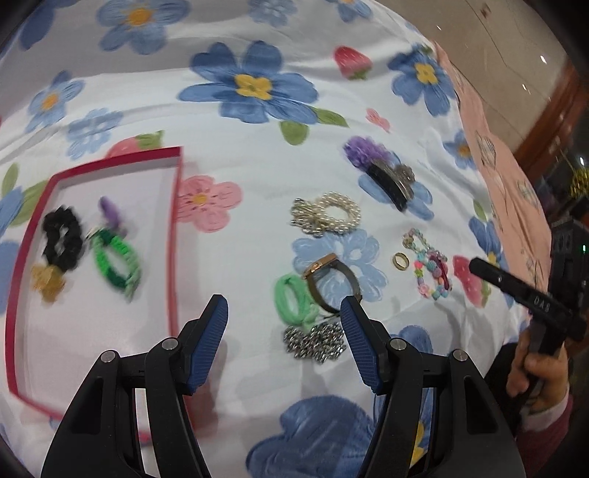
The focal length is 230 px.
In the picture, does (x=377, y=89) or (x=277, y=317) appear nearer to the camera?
(x=277, y=317)

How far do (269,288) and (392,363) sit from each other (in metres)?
0.14

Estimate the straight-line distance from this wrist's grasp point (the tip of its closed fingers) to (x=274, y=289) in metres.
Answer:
0.07

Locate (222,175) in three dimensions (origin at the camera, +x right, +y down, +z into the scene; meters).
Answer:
(-0.073, -0.079, 0.257)

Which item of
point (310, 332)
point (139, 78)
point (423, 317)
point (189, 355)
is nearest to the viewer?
point (189, 355)

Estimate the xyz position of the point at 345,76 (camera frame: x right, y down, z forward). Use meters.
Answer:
(0.155, -0.421, 0.449)

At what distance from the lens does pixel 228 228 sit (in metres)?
0.22

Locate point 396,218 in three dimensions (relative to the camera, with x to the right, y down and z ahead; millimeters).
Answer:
(160, -33, 295)

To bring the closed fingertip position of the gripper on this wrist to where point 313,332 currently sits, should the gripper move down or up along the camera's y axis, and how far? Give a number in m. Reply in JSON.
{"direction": "down", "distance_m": 0.044}

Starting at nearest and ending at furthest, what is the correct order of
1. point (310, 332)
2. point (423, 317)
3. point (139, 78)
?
point (310, 332) → point (423, 317) → point (139, 78)

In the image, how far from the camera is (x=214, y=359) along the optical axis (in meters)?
0.15

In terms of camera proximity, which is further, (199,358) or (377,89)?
(377,89)

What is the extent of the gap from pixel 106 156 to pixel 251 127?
224 millimetres

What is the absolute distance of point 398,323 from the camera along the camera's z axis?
0.21 meters

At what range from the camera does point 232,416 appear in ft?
0.43

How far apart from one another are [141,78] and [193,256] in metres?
0.38

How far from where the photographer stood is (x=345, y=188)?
29.9cm

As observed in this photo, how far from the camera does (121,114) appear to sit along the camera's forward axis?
25.7 centimetres

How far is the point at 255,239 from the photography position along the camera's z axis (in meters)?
0.22

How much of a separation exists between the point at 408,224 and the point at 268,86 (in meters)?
0.37

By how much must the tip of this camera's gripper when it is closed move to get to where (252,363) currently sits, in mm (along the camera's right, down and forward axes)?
(-24, 61, 30)

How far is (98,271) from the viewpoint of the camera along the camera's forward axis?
0.16 meters

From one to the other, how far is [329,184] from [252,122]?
0.525 feet

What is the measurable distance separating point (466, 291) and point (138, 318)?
40.8 centimetres

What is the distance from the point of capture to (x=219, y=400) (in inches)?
5.35

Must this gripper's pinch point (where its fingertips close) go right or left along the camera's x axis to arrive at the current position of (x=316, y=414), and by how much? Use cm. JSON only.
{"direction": "right", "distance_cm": 2.3}

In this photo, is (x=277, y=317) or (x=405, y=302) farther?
(x=405, y=302)
